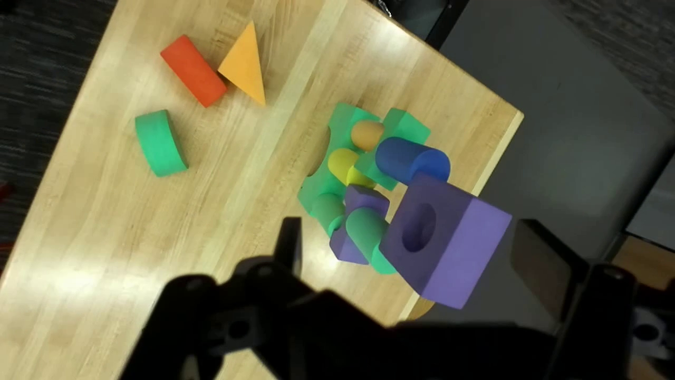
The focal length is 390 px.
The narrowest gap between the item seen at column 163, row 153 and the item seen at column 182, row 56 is 4.0 centimeters.
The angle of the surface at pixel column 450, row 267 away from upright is 85 degrees.
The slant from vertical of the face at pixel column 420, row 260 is 0 degrees.
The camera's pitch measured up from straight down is 26 degrees.
